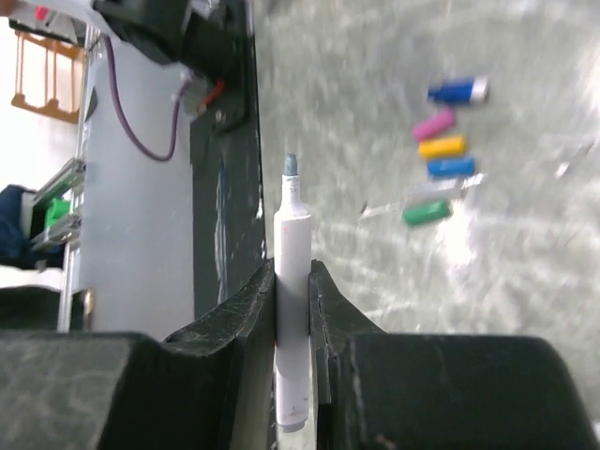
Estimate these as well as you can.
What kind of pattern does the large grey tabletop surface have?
Mottled, with lighter patches
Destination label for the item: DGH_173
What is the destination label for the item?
DGH_173
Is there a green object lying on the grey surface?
Yes, a small green object is lying on the grey surface.
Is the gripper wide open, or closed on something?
Closed on something
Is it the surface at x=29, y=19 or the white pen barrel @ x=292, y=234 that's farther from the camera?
The surface at x=29, y=19.
